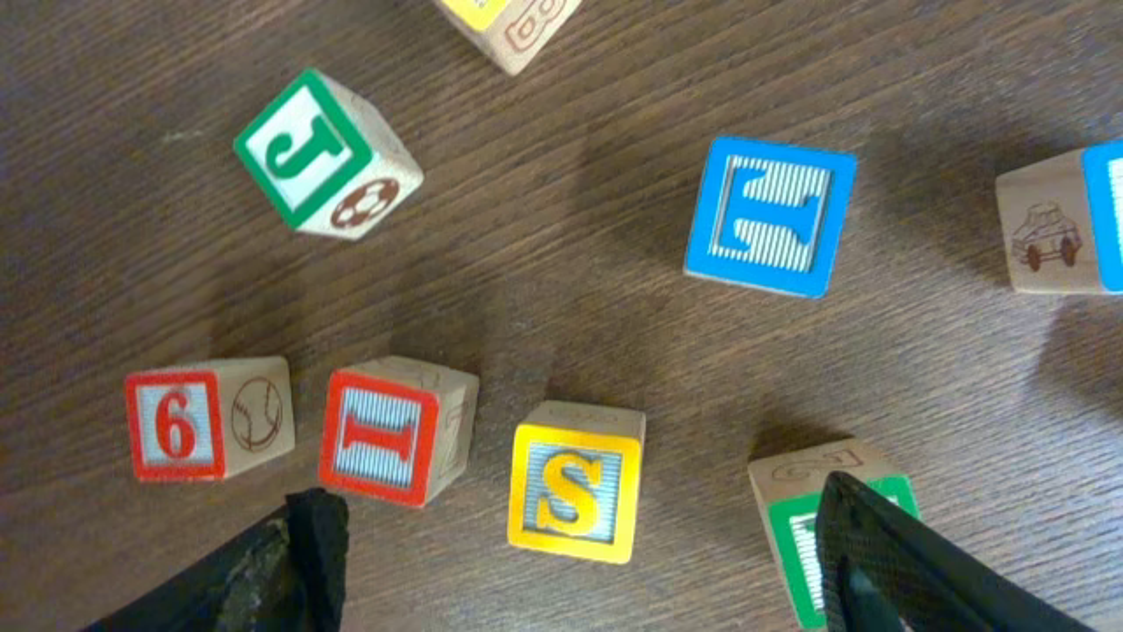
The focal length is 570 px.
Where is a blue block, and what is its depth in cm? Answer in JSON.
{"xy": [774, 199], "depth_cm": 12.3}
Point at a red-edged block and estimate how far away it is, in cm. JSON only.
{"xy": [169, 397], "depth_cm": 15.6}
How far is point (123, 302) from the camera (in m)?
0.197
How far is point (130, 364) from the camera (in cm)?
19.7
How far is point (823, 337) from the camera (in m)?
0.153
